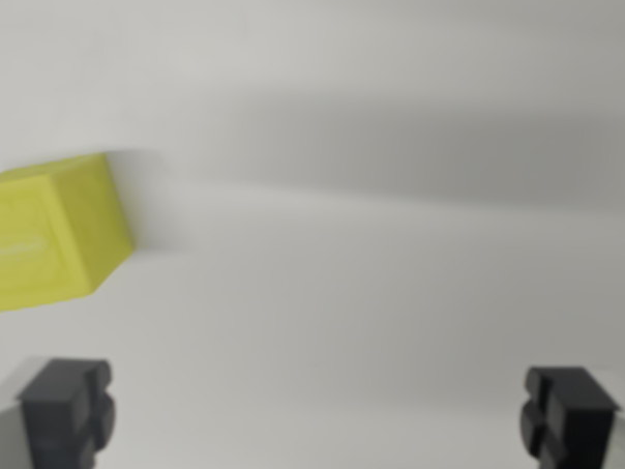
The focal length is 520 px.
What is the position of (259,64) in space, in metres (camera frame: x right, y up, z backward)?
(-0.025, 0.079, -0.246)

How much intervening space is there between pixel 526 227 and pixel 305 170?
11.4 centimetres

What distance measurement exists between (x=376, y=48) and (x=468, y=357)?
16.8cm

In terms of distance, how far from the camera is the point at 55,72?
0.828ft

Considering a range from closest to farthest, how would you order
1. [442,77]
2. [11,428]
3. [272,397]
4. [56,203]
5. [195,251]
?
[11,428] → [56,203] → [442,77] → [195,251] → [272,397]

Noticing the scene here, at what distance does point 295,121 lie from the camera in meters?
0.253

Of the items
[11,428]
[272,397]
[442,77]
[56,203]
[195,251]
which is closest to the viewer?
[11,428]

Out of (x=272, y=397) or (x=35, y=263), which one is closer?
(x=35, y=263)

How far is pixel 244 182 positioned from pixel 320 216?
0.136 ft

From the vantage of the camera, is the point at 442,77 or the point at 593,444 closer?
the point at 593,444

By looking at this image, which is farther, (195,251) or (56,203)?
(195,251)

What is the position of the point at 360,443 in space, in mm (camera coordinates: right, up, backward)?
(28, -121, -302)

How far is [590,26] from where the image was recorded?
23.5cm

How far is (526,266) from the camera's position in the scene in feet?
0.879

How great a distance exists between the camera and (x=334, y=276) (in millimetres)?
274

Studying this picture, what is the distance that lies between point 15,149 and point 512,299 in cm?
26.3

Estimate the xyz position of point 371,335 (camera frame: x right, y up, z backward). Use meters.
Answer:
(0.032, -0.055, -0.283)

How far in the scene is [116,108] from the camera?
0.255 m

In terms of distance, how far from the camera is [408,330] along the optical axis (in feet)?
0.922

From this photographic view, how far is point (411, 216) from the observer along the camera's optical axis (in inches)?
10.36

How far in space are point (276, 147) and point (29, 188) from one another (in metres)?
0.108

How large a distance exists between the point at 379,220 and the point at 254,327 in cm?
9.0

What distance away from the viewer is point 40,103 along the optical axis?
25.7 cm
